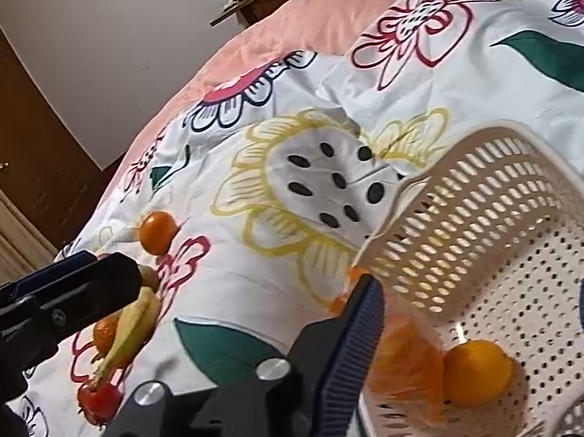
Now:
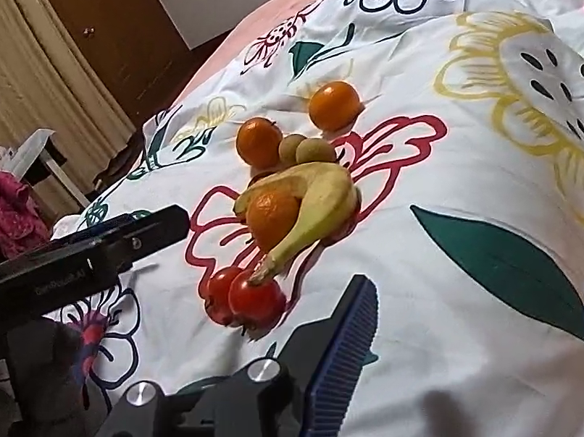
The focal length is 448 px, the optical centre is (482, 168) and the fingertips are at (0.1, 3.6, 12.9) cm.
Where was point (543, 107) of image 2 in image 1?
[296, 207]
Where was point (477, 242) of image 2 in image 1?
[210, 342]
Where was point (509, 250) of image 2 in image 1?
[232, 346]
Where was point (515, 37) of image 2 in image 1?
[286, 141]
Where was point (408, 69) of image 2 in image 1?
[205, 190]
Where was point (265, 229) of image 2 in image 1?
[102, 346]
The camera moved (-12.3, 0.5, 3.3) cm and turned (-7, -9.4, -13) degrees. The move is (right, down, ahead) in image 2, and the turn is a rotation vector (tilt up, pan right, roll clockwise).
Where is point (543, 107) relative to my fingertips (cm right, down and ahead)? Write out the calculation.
Same point in image 1: (296, 207)
Lens distortion: too large to triangulate
Estimated depth ≈ 28.9 cm
Right of the camera = (x − centre x) × depth / focal length = (543 − 482) × 28.9 / 448 = 3.9 cm
Down from the camera = (y − centre y) × depth / focal length = (107 − 168) × 28.9 / 448 = -3.9 cm
From the fingertips = (right, down, depth) − fingertips = (3.9, -3.9, 28.9) − (0.1, 3.6, 12.9) = (3.8, -7.5, 16.0) cm
If I closed now, would that point be between the fingertips? no
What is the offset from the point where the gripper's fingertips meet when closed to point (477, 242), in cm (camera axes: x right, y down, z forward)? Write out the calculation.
Same point in image 1: (210, 342)
Lens distortion: too large to triangulate
Estimated depth ≈ 18.9 cm
Right of the camera = (x − centre x) × depth / focal length = (477 − 482) × 18.9 / 448 = -0.2 cm
Down from the camera = (y − centre y) × depth / focal length = (242 − 168) × 18.9 / 448 = 3.1 cm
From the fingertips = (right, down, depth) − fingertips = (-0.2, 3.1, 18.9) − (0.1, 3.6, 12.9) = (-0.3, -0.5, 6.0) cm
If I closed now, would that point be between the fingertips? no
